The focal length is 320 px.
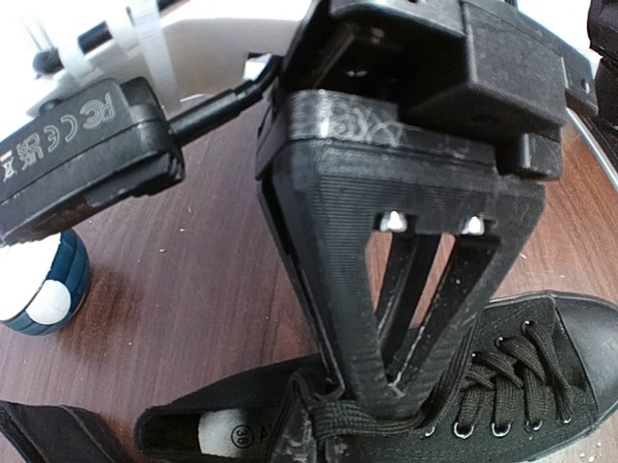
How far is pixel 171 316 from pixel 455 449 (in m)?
0.202

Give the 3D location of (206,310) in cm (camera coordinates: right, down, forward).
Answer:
(-7.9, 4.9, 21.7)

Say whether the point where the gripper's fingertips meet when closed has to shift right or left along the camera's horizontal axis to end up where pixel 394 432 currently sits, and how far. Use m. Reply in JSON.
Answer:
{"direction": "right", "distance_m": 0.022}

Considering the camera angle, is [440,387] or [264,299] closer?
[440,387]

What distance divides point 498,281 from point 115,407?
0.249 m

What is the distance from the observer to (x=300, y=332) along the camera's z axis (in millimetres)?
194

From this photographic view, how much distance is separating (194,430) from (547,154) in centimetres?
16.0

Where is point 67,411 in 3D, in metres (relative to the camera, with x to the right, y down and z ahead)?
(-0.169, 0.115, 0.153)

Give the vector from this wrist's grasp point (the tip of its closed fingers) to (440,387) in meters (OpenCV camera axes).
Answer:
(0.044, 0.001, 0.012)

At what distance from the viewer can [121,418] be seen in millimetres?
179

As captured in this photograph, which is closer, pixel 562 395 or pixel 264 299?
pixel 562 395

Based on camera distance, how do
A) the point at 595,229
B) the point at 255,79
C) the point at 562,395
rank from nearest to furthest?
the point at 255,79, the point at 562,395, the point at 595,229

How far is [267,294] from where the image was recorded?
0.214 meters

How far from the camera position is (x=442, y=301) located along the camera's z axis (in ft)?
0.271

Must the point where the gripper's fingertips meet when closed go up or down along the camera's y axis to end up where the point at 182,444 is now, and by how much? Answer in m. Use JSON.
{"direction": "down", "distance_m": 0.033}

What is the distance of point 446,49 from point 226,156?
0.984ft

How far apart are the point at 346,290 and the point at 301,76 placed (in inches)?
1.85

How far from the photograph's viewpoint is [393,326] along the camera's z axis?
0.323ft

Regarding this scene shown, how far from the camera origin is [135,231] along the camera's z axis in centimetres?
28.2

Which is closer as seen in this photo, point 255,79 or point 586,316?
point 255,79

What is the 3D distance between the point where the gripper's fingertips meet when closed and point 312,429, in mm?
21

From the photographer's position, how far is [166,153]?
62 mm

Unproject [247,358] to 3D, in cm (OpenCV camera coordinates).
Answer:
(-4.4, 7.3, 19.1)

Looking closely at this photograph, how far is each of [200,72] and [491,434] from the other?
0.512 feet

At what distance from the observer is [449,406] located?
0.102 meters

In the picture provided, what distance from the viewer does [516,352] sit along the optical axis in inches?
4.70

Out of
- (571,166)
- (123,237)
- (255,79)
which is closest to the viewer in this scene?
(255,79)
